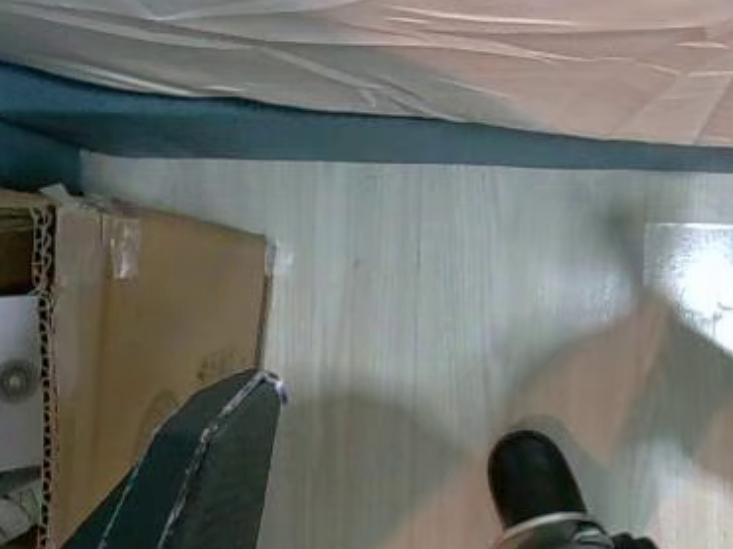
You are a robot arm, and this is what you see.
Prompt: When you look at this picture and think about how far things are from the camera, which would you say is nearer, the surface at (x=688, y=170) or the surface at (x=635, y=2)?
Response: The surface at (x=635, y=2).

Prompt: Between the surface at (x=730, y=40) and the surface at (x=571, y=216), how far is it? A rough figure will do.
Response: 36cm.

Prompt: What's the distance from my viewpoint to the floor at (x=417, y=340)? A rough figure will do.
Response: 66cm.

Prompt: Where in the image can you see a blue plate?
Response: Can't see any blue plate.

